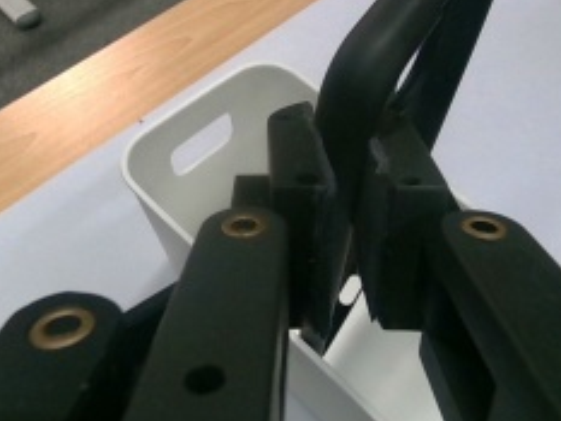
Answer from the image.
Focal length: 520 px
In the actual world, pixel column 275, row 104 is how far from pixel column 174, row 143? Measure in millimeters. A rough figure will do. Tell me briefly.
Measured in 3D, the distance from pixel column 275, row 104 to pixel column 174, row 143 is 58 millimetres.

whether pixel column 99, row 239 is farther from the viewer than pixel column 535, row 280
yes

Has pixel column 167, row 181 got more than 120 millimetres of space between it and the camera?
yes

